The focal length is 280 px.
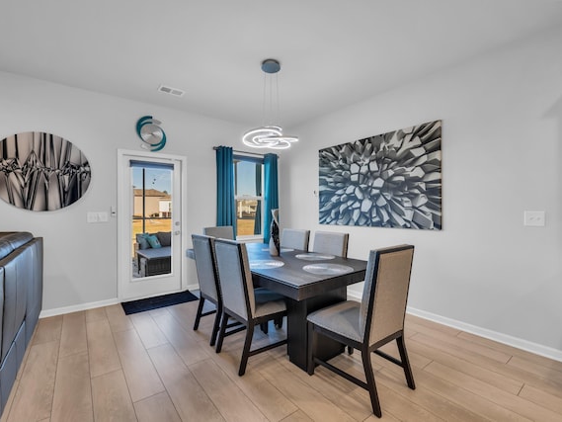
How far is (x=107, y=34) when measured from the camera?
2.30 metres

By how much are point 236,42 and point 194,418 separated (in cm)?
281

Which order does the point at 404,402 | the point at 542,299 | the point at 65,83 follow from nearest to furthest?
the point at 404,402 → the point at 542,299 → the point at 65,83

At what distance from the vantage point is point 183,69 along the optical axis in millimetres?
2903

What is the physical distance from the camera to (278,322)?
2875 mm

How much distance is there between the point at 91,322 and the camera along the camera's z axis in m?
2.94

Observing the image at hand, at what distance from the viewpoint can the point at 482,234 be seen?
106 inches

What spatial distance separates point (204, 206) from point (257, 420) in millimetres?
3140

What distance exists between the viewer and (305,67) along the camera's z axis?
2.88 m

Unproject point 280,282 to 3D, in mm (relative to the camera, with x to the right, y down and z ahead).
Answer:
(-8, 481, 1890)

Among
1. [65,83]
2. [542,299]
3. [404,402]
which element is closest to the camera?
[404,402]

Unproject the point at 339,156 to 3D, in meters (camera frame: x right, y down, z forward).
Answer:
(0.82, -0.77, 3.98)

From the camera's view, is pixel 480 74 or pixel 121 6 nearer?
pixel 121 6

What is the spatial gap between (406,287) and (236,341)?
1.57 m

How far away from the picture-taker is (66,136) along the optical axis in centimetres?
320

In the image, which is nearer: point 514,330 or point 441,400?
point 441,400

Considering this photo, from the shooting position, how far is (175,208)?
4.05m

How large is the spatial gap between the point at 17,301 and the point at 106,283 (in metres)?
1.77

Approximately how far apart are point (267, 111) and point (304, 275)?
2865mm

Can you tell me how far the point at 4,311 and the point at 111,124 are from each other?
105 inches

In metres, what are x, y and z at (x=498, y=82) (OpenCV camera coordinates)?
(1.99, -1.18, 2.60)

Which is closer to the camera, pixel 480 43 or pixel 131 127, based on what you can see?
pixel 480 43

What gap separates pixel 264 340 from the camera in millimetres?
2562
